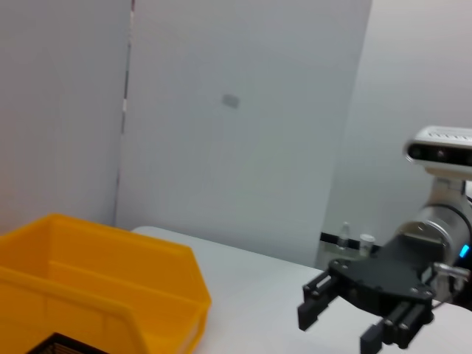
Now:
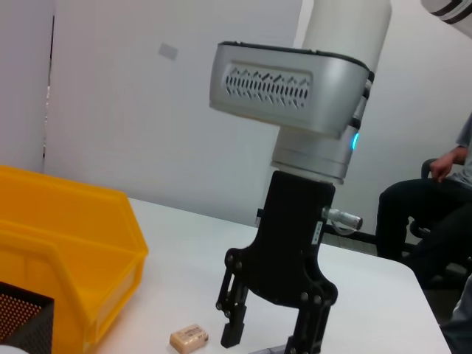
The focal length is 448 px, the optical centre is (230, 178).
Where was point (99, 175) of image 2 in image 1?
[166, 215]
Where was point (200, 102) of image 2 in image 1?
[261, 146]
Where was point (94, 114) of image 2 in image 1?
[162, 159]
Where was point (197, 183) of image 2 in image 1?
[258, 224]
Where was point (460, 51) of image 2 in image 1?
out of view
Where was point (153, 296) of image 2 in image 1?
[216, 343]
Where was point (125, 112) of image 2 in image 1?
[191, 157]
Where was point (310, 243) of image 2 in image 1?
moved
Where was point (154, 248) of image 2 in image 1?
[217, 292]
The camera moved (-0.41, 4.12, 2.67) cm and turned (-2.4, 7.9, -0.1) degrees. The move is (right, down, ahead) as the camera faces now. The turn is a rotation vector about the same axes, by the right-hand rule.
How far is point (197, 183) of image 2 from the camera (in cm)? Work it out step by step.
Same point in image 1: (258, 224)
Lens distortion: small
Corrected for the turn = (258, 224) rotated by (2.4, -7.9, 0.1) degrees = (196, 205)
Disparity in y = 205 − 183 = 22 px
Pixels from centre = 205 − 178 = 27 px
Depth = (focal length × move down − pixels from centre × move ahead) ÷ disparity = (448 × 4.12 − 27 × 2.67) ÷ 22 = (1845.76 − 72.09) ÷ 22 = 1773.67 ÷ 22 = 80.6 cm
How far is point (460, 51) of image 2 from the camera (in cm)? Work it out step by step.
Same point in image 1: out of view, so can't triangulate
Depth ≈ 249.6 cm
